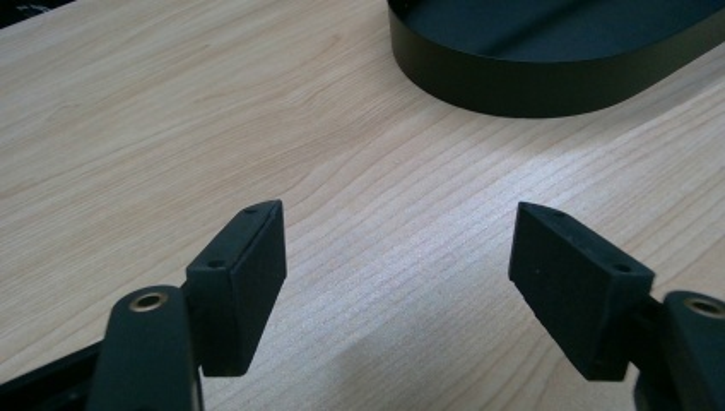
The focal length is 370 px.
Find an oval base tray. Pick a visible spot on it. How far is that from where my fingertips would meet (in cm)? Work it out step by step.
Where the fingertips would meet: at (394, 230), depth ≈ 11.4 cm
Oval base tray: at (554, 72), depth ≈ 15.4 cm
Ahead = object depth - fingertip depth = 15.4 - 11.4 = 4.0 cm
Right of the fingertips ≈ 7.0 cm
Down from the fingertips ≈ -6.3 cm
Distance = sqrt(ahead^2 + right^2 + down^2) = sqrt(4.0^2 + 7.0^2 + (-6.3)^2) = 10.2 cm
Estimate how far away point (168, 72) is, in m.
0.244
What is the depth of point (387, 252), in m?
0.147
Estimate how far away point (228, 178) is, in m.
0.182
